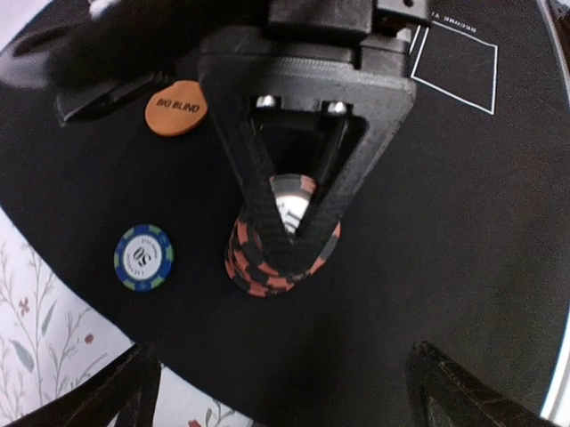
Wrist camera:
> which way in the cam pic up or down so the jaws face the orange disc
up
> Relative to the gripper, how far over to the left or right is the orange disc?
left by 7.5 centimeters
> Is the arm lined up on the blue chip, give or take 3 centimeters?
no
